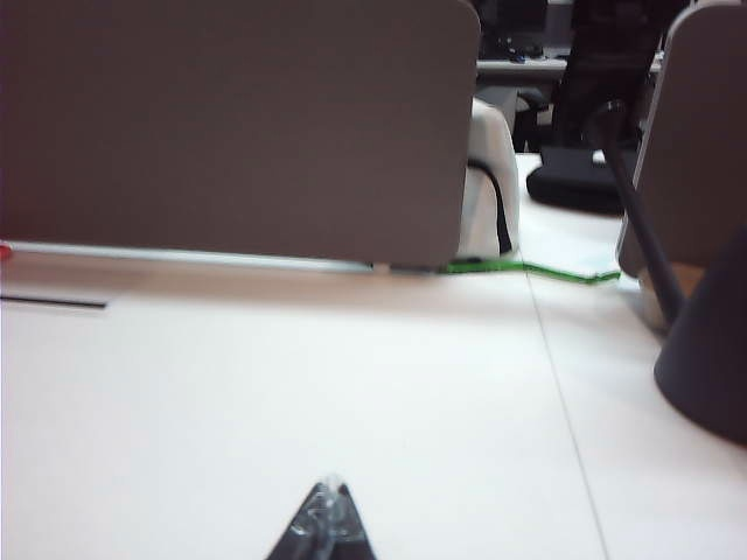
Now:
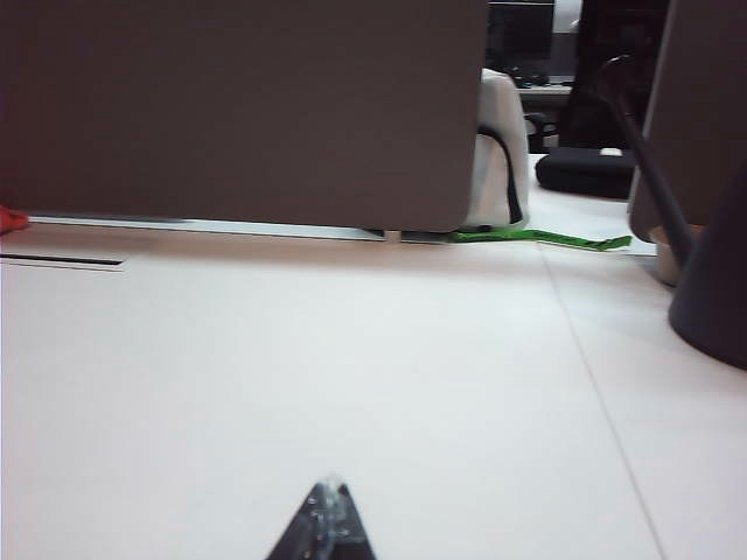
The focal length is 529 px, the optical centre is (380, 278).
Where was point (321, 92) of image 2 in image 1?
[309, 131]
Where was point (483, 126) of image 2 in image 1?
[473, 159]
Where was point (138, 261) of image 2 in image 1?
[124, 302]
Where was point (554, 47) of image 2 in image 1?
[550, 19]
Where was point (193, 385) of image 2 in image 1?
[183, 468]
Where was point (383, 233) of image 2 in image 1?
[372, 266]
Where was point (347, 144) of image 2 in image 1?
[336, 182]
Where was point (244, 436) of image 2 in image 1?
[235, 534]
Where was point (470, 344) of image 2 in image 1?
[459, 411]
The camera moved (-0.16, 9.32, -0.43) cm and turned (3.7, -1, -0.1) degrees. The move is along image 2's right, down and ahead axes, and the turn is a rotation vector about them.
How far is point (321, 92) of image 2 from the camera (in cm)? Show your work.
In image 1: (309, 131)
Lens distortion: small
With the camera's turn undone = (309, 131) rotated by (-3.7, 1, 0.1) degrees = (320, 167)
Disparity in y = 167 - 92 = 75 px
Pixels from centre = 167 - 278 = -111 px
Depth = (focal length * move down - pixels from centre * move ahead) / disparity = (529 * 9.32 - (-111) * (-0.43)) / 75 = (4930.28 - 47.73) / 75 = 4882.55 / 75 = 65.1 cm
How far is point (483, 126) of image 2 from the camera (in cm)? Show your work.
In image 1: (473, 159)
Lens distortion: small
With the camera's turn undone = (473, 159) rotated by (-3.7, 1, 0.1) degrees = (482, 194)
Disparity in y = 194 - 126 = 68 px
Pixels from centre = 194 - 278 = -84 px
Depth = (focal length * move down - pixels from centre * move ahead) / disparity = (529 * 9.32 - (-84) * (-0.43)) / 68 = (4930.28 - 36.12) / 68 = 4894.16 / 68 = 72.0 cm
